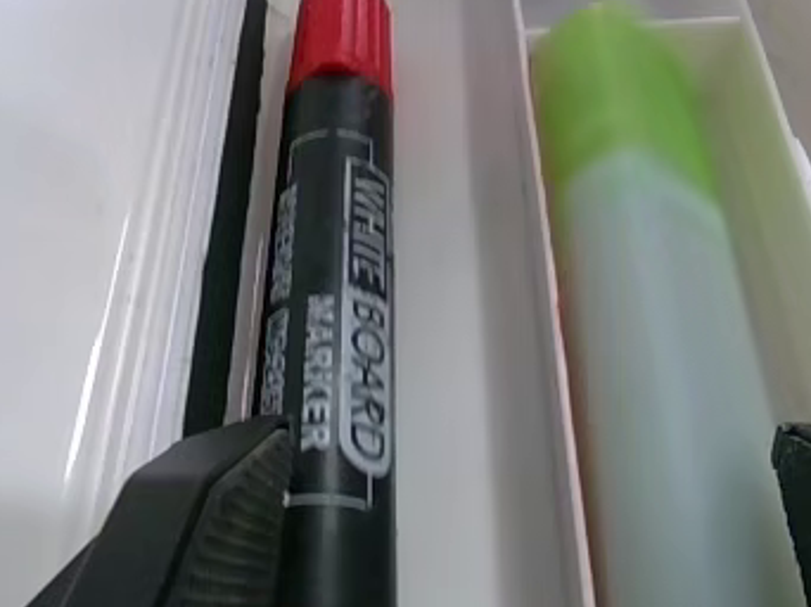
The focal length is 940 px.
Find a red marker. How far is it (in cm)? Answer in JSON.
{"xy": [323, 335], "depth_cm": 11.5}
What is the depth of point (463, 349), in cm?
12.7
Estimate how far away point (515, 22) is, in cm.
15.4
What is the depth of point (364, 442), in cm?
11.0
